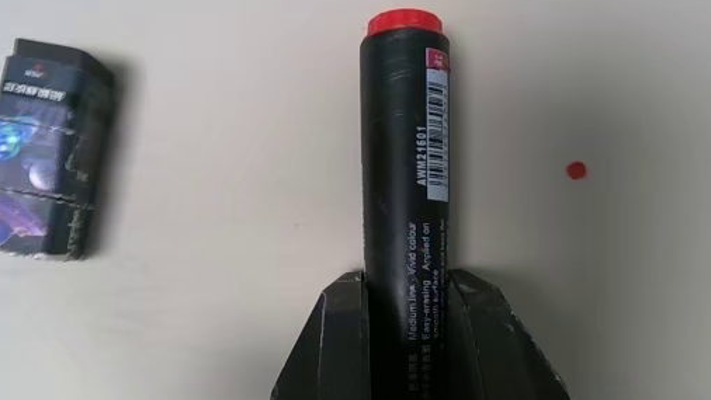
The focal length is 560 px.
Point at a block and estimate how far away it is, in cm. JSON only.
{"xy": [40, 146], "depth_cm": 10.7}
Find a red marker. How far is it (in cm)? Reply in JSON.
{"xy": [403, 160], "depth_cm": 10.8}
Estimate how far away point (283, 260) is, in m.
0.120
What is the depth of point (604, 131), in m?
0.121
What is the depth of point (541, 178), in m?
0.121
